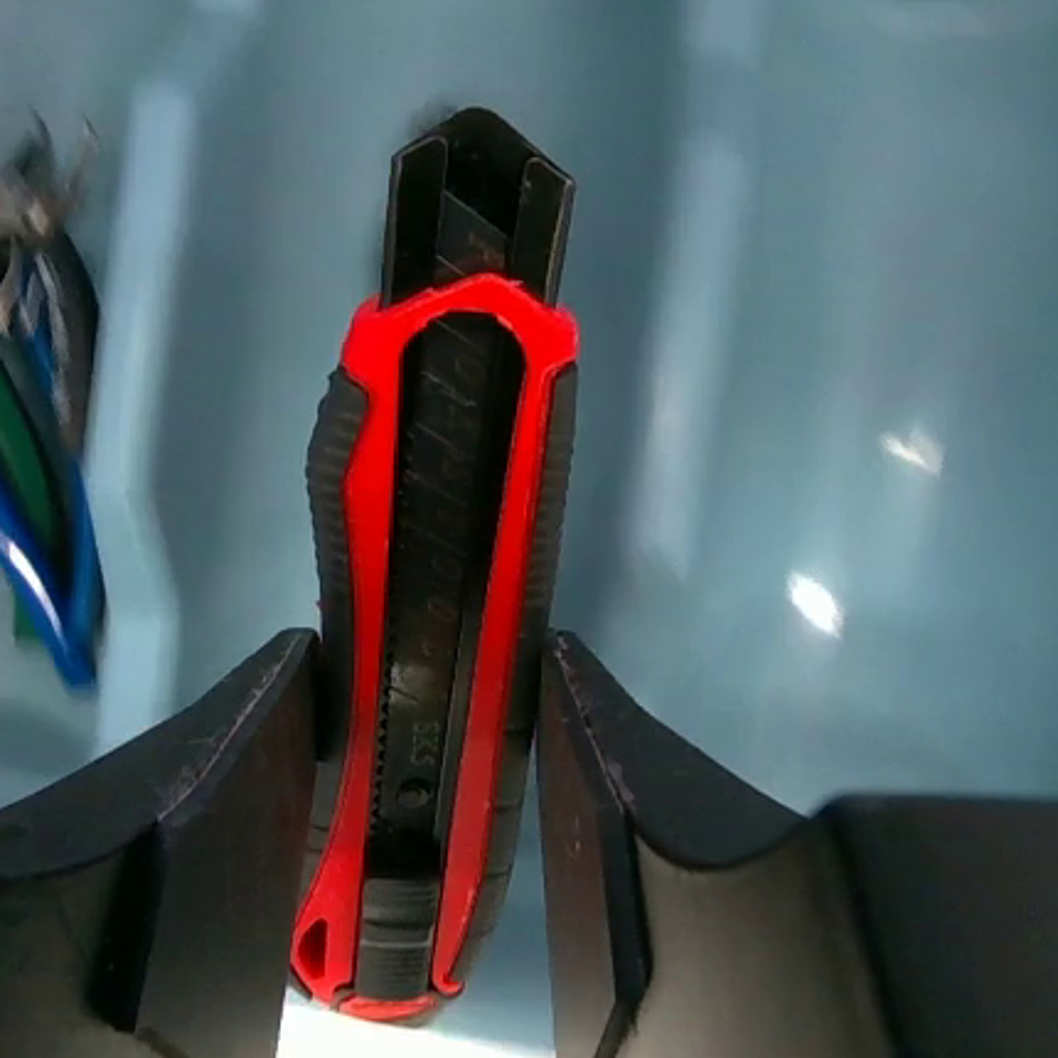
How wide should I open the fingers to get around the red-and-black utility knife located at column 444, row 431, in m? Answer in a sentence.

Measured across, the red-and-black utility knife located at column 444, row 431 comes to 0.033 m.

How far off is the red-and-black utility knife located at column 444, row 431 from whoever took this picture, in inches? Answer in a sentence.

The red-and-black utility knife located at column 444, row 431 is at a depth of 5.0 in.

